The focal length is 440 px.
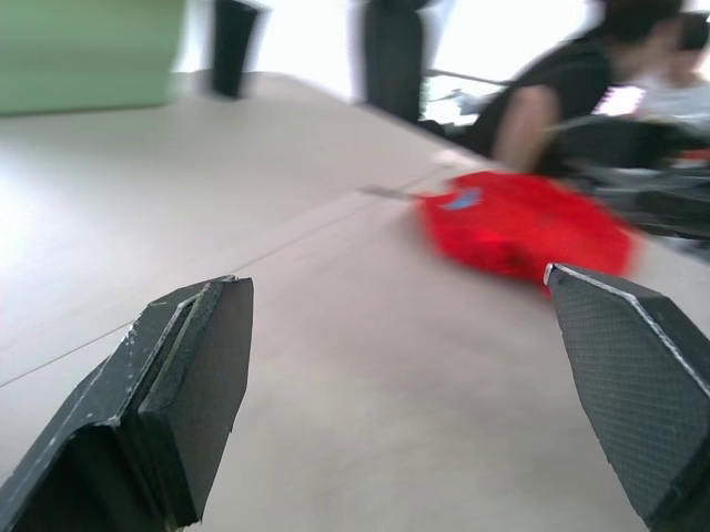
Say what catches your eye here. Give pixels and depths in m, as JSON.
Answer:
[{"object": "blue label", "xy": [459, 201], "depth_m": 0.406}, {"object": "seated person", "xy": [545, 100], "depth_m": 0.840}]

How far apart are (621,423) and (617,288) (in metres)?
0.023

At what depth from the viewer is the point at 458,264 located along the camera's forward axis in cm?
32.9

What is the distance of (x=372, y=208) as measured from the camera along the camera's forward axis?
372 mm

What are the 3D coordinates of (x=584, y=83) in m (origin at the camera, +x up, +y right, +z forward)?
(0.356, 0.452, 0.862)

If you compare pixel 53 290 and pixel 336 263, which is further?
pixel 336 263

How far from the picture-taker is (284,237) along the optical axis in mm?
296

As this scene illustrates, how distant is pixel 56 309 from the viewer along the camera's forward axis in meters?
0.190

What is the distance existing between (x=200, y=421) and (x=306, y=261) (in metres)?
0.215

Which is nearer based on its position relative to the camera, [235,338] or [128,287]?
[235,338]

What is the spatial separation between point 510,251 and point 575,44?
77.3 cm

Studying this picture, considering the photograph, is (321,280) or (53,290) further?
(321,280)

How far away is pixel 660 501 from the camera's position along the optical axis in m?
0.062

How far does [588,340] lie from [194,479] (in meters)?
0.073

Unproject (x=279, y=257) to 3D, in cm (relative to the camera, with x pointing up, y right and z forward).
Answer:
(0.3, -4.8, 27.4)

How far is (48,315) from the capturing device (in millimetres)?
187

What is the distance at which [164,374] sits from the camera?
6.0 centimetres

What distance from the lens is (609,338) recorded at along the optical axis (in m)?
0.076
